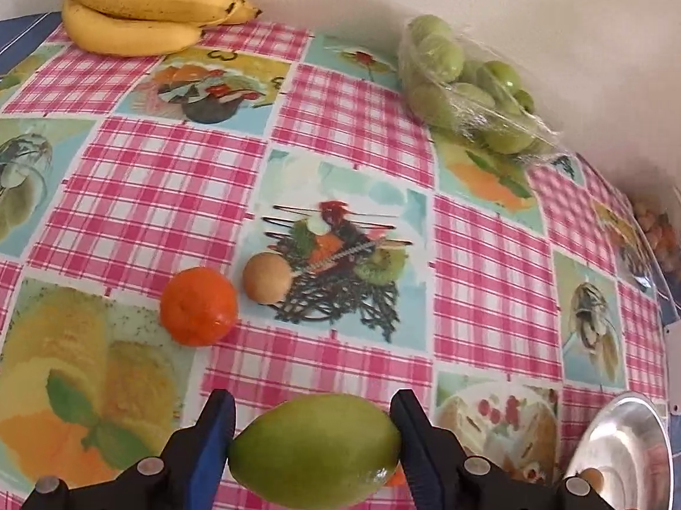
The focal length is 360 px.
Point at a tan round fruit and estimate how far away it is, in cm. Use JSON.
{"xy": [268, 279], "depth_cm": 17.4}
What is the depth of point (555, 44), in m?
0.251
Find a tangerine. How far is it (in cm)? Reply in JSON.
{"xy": [198, 305], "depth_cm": 15.1}
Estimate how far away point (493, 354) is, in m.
0.212
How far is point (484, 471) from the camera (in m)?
0.070
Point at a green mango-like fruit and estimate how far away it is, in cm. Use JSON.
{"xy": [315, 451], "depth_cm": 9.2}
